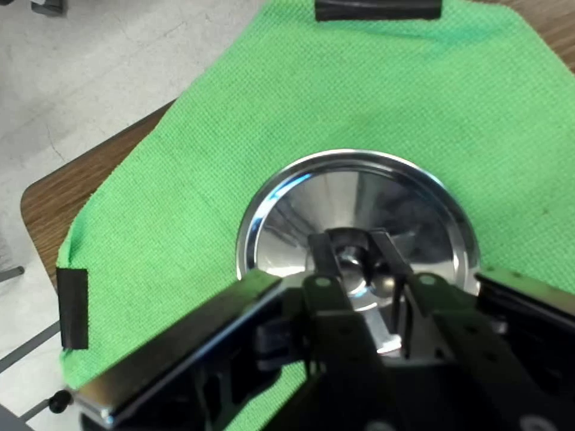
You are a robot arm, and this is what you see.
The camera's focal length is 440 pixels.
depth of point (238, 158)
~21 cm
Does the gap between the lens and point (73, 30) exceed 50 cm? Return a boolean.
true
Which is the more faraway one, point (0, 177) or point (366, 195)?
point (0, 177)
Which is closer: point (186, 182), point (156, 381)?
point (156, 381)
